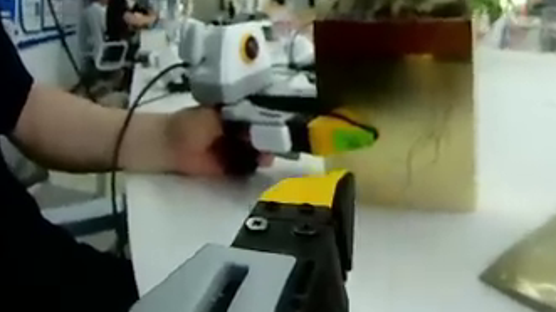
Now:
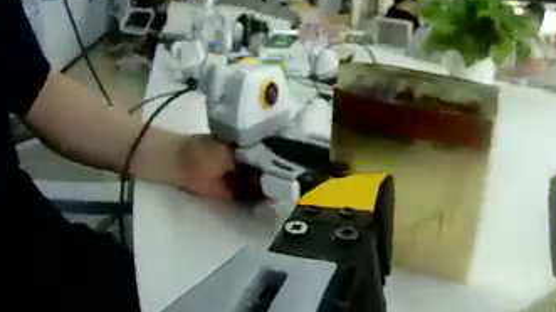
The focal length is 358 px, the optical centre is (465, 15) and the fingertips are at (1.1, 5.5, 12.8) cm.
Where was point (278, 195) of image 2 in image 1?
[268, 146]
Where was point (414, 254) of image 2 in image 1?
[409, 191]
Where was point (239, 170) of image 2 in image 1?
[227, 132]
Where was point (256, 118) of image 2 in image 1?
[238, 73]
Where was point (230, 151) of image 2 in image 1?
[216, 113]
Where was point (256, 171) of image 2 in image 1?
[244, 126]
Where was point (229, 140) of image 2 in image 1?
[214, 101]
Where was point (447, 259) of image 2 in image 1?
[448, 193]
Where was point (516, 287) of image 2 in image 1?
[529, 207]
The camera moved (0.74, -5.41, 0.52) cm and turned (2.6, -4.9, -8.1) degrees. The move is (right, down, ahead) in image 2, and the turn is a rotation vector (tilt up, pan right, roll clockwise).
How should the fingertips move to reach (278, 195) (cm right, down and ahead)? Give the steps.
Same point in image 1: (268, 146)
Lens distortion: too large to triangulate
Depth: about 22.6 cm
Right of the camera: about -14.7 cm
Down from the camera: about 14.1 cm
Offset = (right, down, depth) - fingertips = (-14.7, 14.1, 22.6) - (1.1, 5.5, 12.8) = (-15.8, 8.6, 9.8) cm
If I closed now, would that point be between the fingertips? no
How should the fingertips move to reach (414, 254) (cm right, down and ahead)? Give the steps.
Same point in image 1: (409, 191)
Lens distortion: too large to triangulate
Depth: about 23.7 cm
Right of the camera: about -4.1 cm
Down from the camera: about 19.1 cm
Offset = (right, down, depth) - fingertips = (-4.1, 19.1, 23.7) - (1.1, 5.5, 12.8) = (-5.2, 13.6, 10.9) cm
If I closed now, would that point be between the fingertips? no
